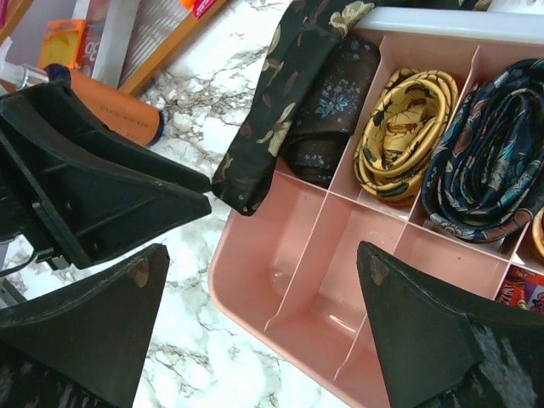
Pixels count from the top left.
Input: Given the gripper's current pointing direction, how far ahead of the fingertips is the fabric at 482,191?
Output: 0.054 m
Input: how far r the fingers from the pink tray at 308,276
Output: 0.135 m
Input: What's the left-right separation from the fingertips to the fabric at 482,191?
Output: right: 0.133 m
